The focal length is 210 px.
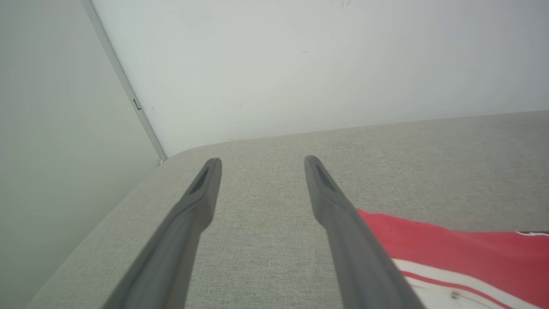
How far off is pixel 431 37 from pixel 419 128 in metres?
0.276

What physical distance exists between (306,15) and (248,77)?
0.223 metres

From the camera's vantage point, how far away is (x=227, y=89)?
0.647 meters

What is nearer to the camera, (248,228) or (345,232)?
(345,232)

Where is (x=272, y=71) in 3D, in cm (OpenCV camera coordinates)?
(-0.7, -22.0, 60.0)

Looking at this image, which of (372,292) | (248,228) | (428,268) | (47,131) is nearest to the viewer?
(372,292)

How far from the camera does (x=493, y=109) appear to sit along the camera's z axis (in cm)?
55.3

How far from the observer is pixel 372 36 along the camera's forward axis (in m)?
0.519

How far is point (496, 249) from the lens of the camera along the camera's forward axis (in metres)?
0.180

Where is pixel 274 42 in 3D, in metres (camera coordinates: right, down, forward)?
(-0.003, -0.285, 0.563)

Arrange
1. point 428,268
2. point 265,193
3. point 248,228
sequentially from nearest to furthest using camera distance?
point 428,268
point 248,228
point 265,193

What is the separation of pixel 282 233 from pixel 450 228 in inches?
6.88

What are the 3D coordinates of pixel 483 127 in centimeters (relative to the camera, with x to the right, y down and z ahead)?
(36.8, -3.6, 35.8)

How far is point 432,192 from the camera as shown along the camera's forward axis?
252 millimetres

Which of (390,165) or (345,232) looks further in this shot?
(390,165)

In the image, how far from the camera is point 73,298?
0.226 meters

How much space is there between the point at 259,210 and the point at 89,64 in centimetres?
63.7

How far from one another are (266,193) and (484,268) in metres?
0.240

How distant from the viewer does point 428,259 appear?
0.190 metres

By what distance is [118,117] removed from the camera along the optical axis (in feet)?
2.068

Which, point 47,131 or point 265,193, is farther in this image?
point 47,131

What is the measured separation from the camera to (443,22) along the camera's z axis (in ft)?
1.576

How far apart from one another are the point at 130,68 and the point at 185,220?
780 mm
